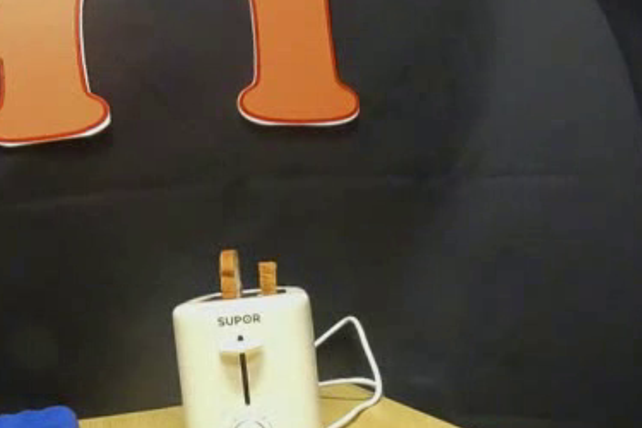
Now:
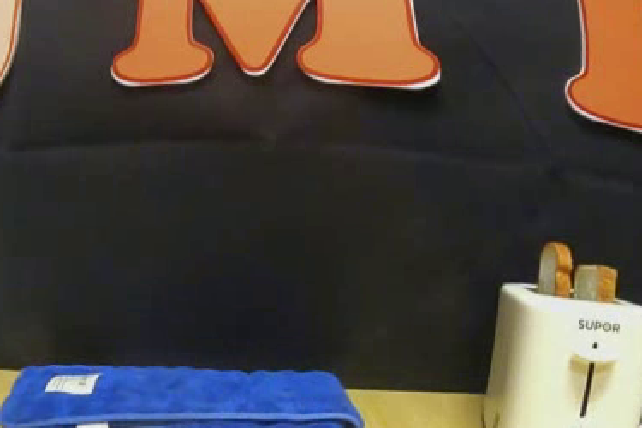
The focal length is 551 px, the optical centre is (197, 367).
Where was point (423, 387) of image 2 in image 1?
[157, 404]
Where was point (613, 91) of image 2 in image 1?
[288, 93]
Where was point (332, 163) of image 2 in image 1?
[26, 218]
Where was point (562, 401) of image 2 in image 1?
[224, 394]
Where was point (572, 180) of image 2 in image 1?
[257, 186]
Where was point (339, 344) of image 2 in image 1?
[78, 379]
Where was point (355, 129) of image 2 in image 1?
[41, 183]
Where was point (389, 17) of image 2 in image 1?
[63, 71]
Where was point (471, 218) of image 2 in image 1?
[162, 242]
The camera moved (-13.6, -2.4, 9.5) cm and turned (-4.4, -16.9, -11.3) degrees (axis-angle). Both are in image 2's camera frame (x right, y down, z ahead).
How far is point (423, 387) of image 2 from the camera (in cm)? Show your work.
In image 1: (157, 404)
Lens distortion: too large to triangulate
Estimated depth: about 71.1 cm
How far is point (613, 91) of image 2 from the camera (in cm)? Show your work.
In image 1: (288, 93)
Lens distortion: too large to triangulate
Estimated depth: about 50.7 cm
